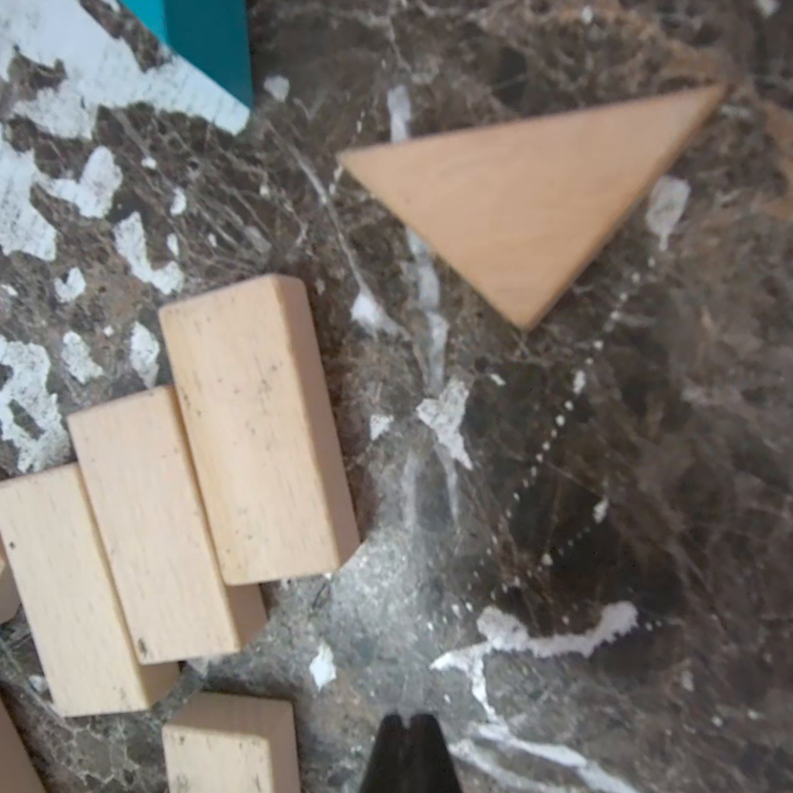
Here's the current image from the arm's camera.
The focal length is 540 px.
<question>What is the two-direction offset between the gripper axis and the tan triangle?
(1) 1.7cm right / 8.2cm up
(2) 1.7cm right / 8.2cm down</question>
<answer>(1) 1.7cm right / 8.2cm up</answer>
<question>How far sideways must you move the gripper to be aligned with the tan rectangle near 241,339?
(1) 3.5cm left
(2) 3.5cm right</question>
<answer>(1) 3.5cm left</answer>
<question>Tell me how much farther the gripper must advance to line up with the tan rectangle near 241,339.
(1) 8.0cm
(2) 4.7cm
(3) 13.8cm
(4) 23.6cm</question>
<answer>(2) 4.7cm</answer>
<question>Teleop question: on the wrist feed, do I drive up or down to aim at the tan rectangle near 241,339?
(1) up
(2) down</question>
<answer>(1) up</answer>
